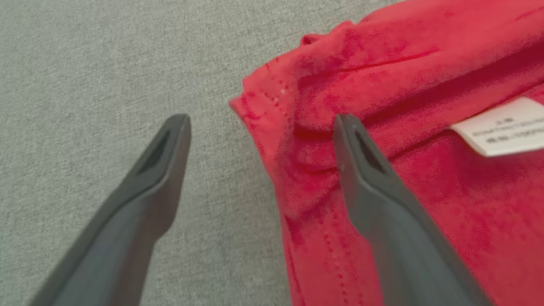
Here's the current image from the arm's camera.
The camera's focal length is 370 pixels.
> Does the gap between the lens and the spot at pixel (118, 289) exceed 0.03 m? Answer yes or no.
yes
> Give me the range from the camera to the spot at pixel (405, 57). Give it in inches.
about 4.3 in
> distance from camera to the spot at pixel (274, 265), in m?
about 0.136 m
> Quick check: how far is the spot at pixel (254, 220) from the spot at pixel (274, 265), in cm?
about 1.8 cm
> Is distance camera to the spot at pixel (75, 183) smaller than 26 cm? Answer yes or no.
yes
